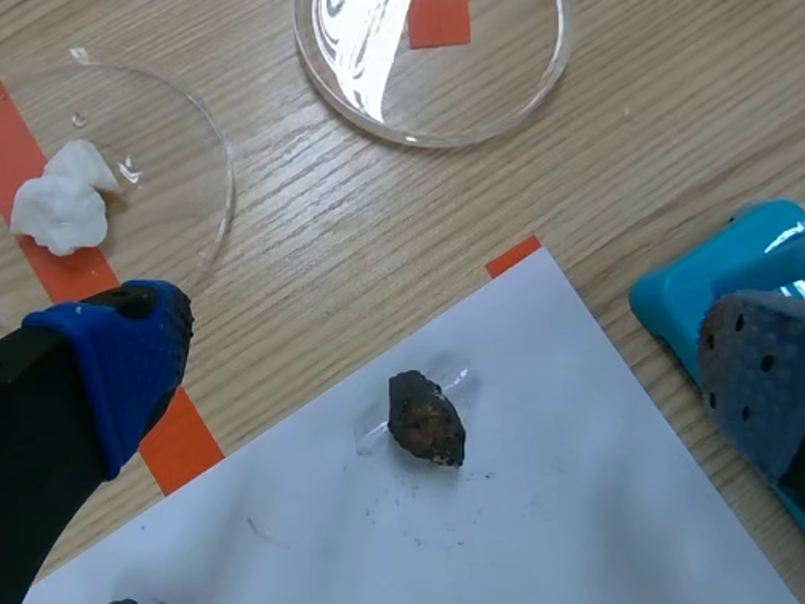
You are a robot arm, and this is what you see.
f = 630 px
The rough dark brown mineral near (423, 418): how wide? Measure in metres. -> Approx. 0.02 m
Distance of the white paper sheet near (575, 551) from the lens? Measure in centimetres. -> Approx. 18 cm
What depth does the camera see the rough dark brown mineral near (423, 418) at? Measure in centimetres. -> Approx. 17 cm
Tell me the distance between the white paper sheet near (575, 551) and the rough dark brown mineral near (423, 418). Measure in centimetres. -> Approx. 6 cm
